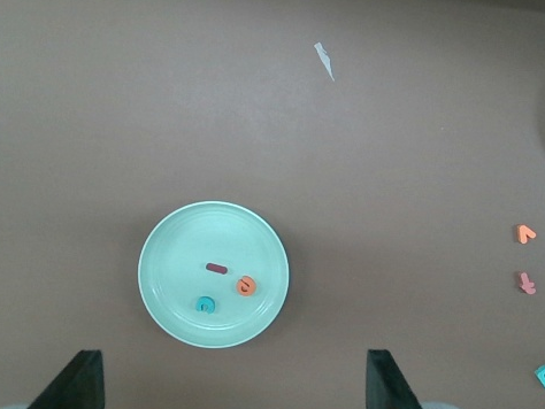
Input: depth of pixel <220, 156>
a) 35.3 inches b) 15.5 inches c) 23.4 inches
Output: c
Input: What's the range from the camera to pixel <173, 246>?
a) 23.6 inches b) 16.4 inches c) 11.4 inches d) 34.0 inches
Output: a
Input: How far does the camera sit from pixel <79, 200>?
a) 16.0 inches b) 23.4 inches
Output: b
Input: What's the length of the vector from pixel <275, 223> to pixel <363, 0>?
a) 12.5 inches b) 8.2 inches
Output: a
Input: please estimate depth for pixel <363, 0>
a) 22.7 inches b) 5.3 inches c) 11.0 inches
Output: a
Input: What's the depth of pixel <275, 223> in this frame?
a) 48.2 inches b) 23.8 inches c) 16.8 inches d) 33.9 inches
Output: b
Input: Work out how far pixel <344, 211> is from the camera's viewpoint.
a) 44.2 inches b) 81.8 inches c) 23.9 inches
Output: c
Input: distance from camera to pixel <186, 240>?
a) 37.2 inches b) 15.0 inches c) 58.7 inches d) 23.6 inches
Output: d
